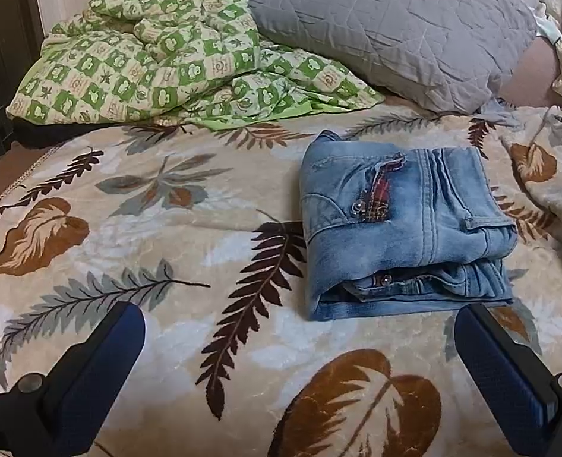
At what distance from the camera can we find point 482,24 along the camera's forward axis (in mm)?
526

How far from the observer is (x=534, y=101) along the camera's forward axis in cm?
65.2

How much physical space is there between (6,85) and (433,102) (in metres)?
1.167

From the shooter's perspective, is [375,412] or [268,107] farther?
[268,107]

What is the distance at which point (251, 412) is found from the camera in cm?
24.6

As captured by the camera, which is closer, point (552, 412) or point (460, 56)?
point (552, 412)

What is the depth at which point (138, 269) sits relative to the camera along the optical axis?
34.3 cm

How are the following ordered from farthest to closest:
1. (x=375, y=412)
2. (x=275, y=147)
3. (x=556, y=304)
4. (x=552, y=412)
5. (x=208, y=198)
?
(x=275, y=147), (x=208, y=198), (x=556, y=304), (x=375, y=412), (x=552, y=412)

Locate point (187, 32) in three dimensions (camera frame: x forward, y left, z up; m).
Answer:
(0.561, 0.169, 0.340)

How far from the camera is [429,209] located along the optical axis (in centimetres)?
30.0

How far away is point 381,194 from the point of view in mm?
304

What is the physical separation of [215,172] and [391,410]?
1.163 feet

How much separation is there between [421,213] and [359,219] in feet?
0.182

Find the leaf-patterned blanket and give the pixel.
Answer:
(157, 326)

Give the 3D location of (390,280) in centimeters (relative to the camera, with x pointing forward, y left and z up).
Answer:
(27.8, -8.6, -4.2)

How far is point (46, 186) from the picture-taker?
0.463 metres

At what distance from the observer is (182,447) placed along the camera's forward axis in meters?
0.227

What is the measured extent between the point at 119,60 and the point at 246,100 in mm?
248
